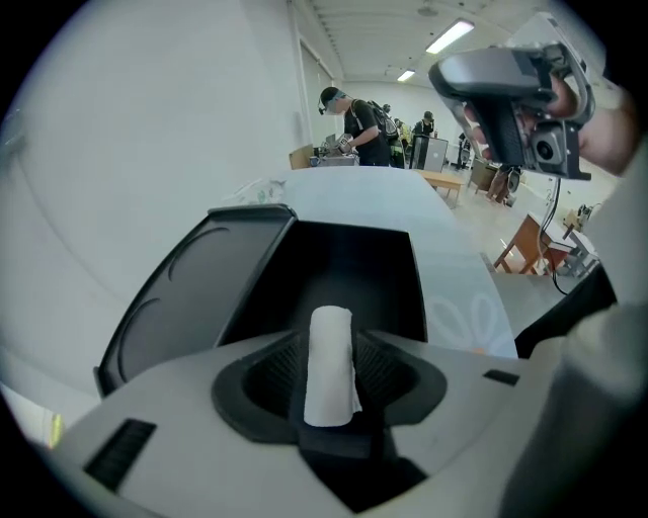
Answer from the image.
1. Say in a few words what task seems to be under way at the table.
Putting a white item into a box
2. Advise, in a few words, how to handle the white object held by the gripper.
Grip it gently, without crushing it
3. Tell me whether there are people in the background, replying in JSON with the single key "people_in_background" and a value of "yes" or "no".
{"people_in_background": "yes"}
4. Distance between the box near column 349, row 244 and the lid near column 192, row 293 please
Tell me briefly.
Estimated: 157 mm.
